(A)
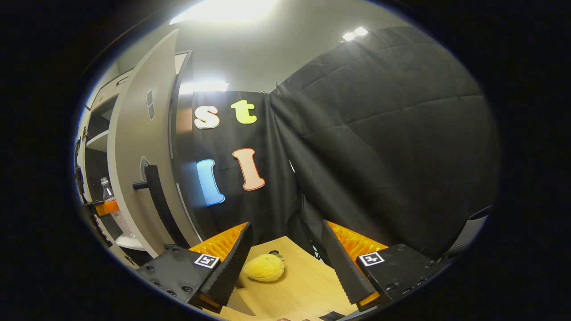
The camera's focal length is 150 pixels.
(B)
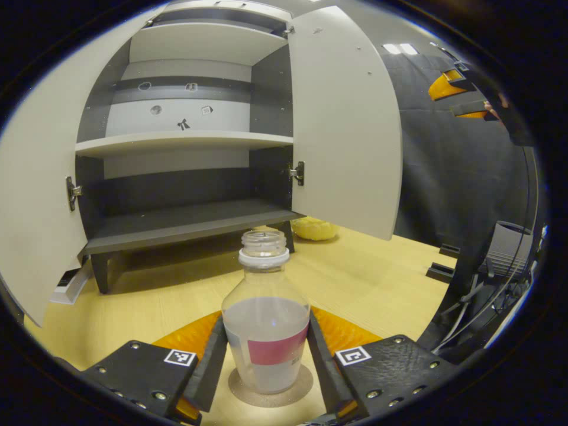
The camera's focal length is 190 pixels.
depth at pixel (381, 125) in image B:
26.2cm
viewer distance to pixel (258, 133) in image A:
105.3cm
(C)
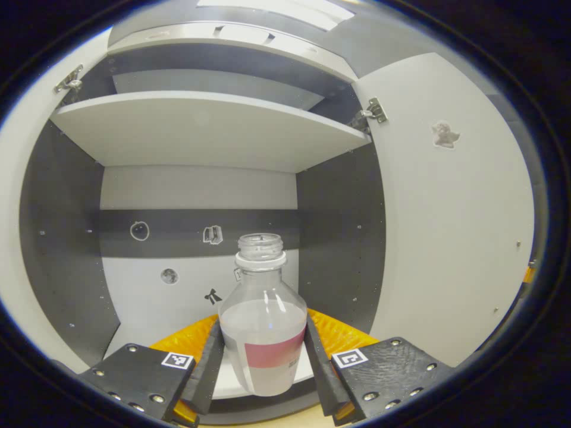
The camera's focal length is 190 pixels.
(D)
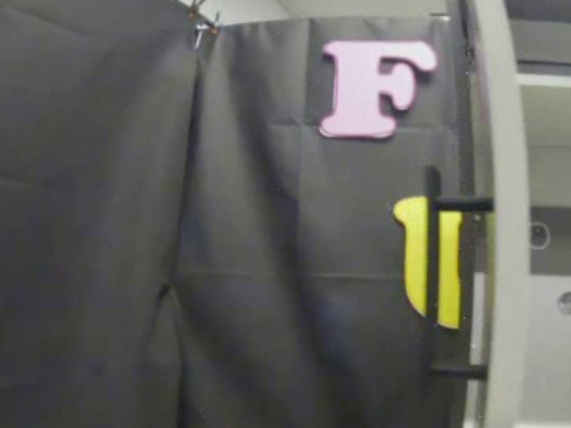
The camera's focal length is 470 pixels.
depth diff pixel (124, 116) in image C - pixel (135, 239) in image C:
-17.2cm
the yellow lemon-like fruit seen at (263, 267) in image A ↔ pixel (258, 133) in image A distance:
98.7cm
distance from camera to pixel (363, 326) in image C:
29.5cm
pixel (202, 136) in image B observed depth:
29.6cm
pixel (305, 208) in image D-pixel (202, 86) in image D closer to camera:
pixel (305, 208) in image D
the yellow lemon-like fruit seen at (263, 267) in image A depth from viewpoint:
44.9cm
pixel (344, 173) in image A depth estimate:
66.4cm
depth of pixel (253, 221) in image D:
105.2cm
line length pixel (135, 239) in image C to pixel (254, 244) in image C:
36.9cm
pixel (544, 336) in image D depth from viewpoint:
63.3cm
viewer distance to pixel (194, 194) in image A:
37.9cm
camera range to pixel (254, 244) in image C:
10.7cm
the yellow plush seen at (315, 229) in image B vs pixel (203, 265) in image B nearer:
pixel (203, 265) in image B
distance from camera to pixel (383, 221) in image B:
29.8cm
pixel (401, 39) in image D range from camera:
117.0cm
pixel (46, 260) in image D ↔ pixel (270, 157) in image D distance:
57.6cm
